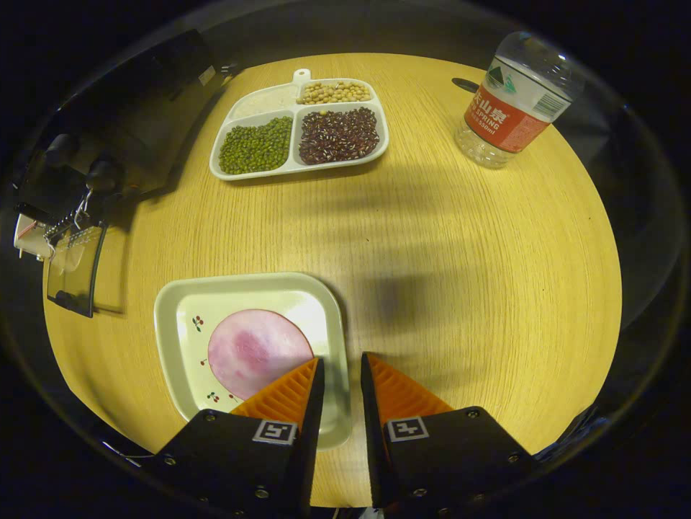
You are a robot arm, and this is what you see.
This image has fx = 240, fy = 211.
Does the gap between the lens and the spot at pixel (348, 126) exceed 9.6cm?
[A] No [B] Yes
=> [B] Yes
depth of the spot at pixel (431, 310)
[A] 45.2cm [B] 25.3cm [C] 80.8cm [D] 14.2cm
=> [D] 14.2cm
How far does the camera sit from the spot at pixel (151, 329)?
[A] 7.0cm [B] 31.5cm [C] 14.9cm [D] 66.5cm
=> [C] 14.9cm
Estimate the true distance between the spot at pixel (517, 156) and the spot at pixel (258, 153).
[A] 68.7cm [B] 42.0cm [C] 25.7cm
=> [C] 25.7cm
